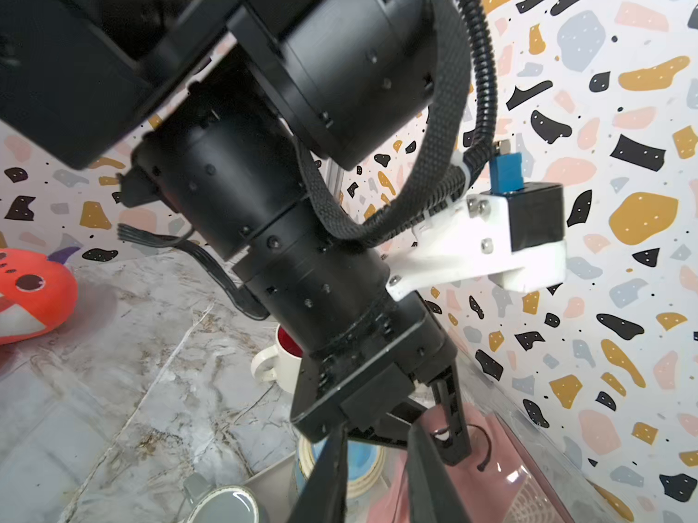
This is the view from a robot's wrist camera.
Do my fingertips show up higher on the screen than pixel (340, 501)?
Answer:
Yes.
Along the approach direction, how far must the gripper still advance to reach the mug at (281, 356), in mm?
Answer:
246 mm.
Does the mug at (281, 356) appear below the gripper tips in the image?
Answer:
No.
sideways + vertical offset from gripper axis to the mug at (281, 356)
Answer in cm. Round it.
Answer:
13 cm to the left; 19 cm down.
